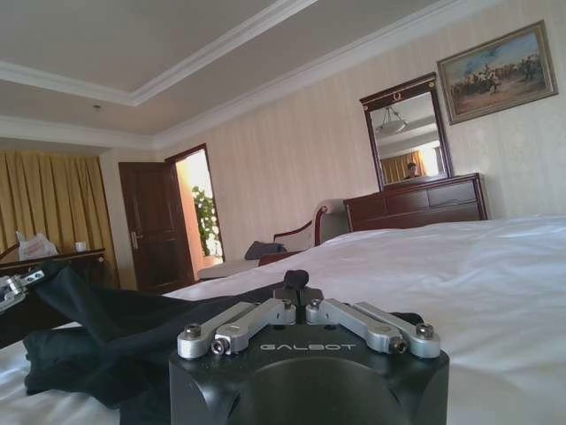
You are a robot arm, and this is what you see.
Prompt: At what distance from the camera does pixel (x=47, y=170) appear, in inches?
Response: 188.4 inches

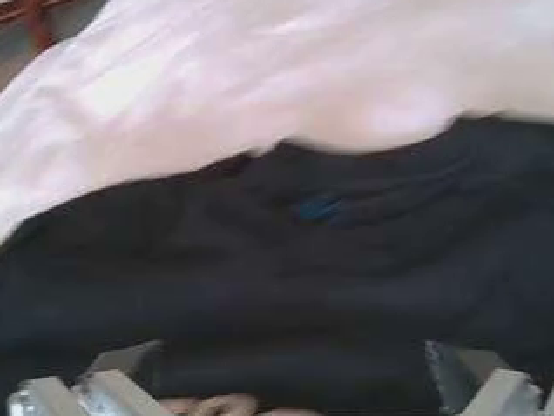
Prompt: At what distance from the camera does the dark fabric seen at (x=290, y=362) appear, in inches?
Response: 13.8 inches

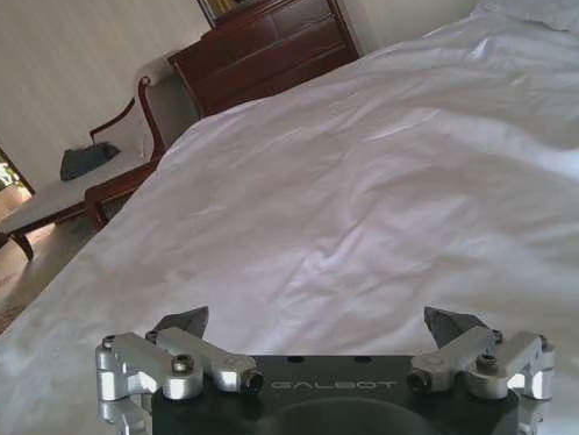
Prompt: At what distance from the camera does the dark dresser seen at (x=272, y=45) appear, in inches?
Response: 113.8 inches

